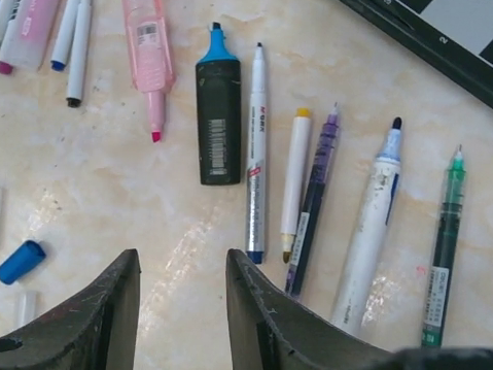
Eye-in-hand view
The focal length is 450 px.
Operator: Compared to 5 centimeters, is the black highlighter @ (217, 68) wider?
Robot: No
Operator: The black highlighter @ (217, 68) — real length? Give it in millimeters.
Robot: 99 millimeters
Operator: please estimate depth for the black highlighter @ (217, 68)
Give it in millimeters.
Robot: 263 millimeters
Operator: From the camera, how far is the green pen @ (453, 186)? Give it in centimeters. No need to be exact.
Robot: 23 centimeters
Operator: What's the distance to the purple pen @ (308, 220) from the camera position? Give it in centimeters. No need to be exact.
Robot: 25 centimeters
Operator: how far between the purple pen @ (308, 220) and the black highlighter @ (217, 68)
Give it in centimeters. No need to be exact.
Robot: 10 centimeters
